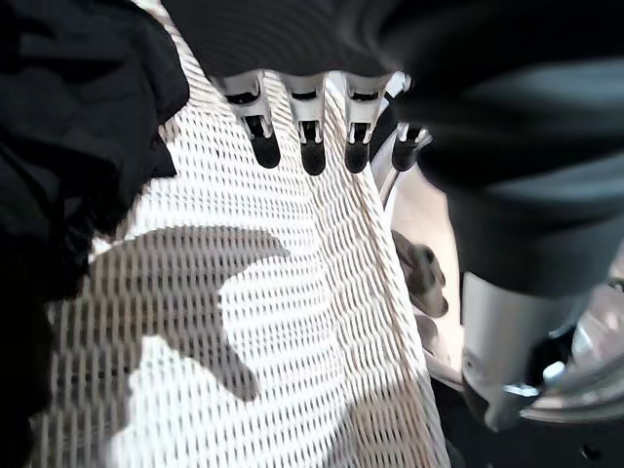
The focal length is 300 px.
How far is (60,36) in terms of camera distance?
6.47 inches

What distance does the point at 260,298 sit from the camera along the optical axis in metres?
0.24

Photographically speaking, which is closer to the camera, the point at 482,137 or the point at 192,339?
the point at 482,137

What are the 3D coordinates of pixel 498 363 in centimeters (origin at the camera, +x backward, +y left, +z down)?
(-8.7, -5.1, 3.2)

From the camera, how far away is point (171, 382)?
185mm

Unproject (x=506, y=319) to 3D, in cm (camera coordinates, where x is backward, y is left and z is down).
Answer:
(-7.6, -4.7, 1.7)

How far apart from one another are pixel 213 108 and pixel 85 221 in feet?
0.50

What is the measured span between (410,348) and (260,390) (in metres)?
0.11

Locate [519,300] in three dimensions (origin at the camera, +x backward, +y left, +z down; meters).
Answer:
(-0.071, -0.046, 0.011)

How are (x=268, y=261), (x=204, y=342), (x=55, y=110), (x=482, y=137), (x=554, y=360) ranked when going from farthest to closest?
(x=268, y=261) → (x=204, y=342) → (x=55, y=110) → (x=554, y=360) → (x=482, y=137)

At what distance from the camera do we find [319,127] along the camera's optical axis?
0.14 meters

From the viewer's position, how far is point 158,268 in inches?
7.99

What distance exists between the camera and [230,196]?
0.26m

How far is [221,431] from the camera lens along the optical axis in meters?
0.19

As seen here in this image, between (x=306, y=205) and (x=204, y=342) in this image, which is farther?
(x=306, y=205)

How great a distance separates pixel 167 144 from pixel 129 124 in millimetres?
48

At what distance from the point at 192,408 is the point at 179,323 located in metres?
0.05

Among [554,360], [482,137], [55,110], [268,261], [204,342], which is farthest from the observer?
[268,261]

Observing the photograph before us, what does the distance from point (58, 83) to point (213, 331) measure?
167 mm

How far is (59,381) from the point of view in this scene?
0.15m

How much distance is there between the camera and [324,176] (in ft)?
0.96

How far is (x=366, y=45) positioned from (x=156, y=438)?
20.8 centimetres
